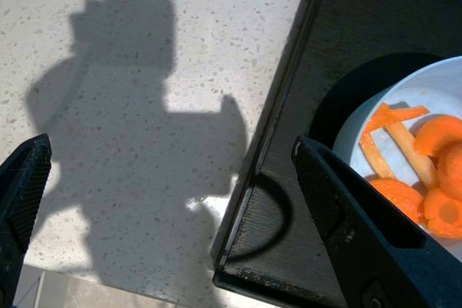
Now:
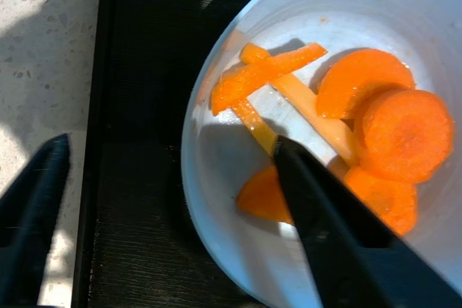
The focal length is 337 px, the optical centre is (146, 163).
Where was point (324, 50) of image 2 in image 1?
[427, 111]
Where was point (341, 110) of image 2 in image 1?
[430, 150]
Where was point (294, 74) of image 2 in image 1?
[402, 123]
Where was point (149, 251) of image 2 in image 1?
[274, 228]
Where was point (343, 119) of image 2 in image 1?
[430, 156]
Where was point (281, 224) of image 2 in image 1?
hidden
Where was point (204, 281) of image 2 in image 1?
[308, 257]
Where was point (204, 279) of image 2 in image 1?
[309, 256]
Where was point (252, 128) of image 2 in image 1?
[367, 153]
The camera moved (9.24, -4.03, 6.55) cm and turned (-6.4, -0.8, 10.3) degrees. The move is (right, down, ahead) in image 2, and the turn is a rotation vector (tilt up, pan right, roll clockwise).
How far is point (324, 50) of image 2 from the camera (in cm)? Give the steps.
Same point in image 1: (427, 111)
Lens distortion: small
Without the rotation = (427, 111) rotated by (6.4, 0.8, -10.3) degrees = (427, 18)
Disparity in x = 427 - 324 = 103 px
Pixels from centre = 427 - 146 = 281 px
Depth = (focal length · move right - pixels from centre · move ahead) / disparity = (337 · 9.24 - 281 · 6.55) / 103 = (3113.88 - 1840.55) / 103 = 1273.33 / 103 = 12.4 cm
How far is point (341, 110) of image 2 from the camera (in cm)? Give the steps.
Same point in image 1: (430, 150)
Lens distortion: small
Without the rotation = (430, 150) rotated by (6.4, 0.8, -10.3) degrees = (433, 59)
Disparity in x = 433 - 341 = 92 px
Pixels from centre = 433 - 146 = 287 px
Depth = (focal length · move right - pixels from centre · move ahead) / disparity = (337 · 9.24 - 287 · 6.55) / 92 = (3113.88 - 1879.85) / 92 = 1234.03 / 92 = 13.4 cm
